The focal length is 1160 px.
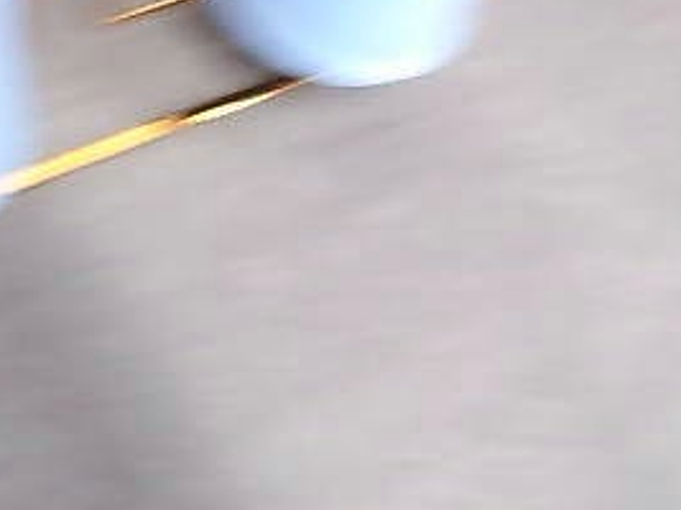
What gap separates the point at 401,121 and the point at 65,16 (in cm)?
12.1

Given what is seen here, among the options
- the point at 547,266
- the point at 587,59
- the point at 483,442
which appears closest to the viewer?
the point at 483,442

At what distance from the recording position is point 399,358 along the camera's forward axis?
38.2cm

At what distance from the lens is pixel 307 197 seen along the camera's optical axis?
0.400 m

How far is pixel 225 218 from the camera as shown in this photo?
1.265 feet

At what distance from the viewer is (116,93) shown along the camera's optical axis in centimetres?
39.5

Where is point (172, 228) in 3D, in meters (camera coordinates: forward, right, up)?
(0.378, -0.053, 0.008)

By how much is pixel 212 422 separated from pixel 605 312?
15.5cm

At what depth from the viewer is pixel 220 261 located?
1.238 feet

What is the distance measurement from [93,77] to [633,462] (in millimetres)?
224

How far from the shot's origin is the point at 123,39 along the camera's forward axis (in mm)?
406

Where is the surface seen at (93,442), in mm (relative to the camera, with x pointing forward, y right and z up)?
(336, -71, -54)

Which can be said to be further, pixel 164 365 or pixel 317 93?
pixel 317 93

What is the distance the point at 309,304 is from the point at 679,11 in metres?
0.243

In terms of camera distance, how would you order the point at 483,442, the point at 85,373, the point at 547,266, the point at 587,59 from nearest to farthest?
the point at 85,373
the point at 483,442
the point at 547,266
the point at 587,59

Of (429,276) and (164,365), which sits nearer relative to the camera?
(164,365)

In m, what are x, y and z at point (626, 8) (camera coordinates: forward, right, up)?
(0.502, 0.124, 0.107)

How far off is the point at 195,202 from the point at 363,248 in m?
0.058

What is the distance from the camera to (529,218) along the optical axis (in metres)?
0.428

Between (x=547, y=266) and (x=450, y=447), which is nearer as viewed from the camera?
(x=450, y=447)

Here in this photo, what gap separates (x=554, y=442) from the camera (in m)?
0.385

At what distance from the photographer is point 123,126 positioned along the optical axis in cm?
39.0
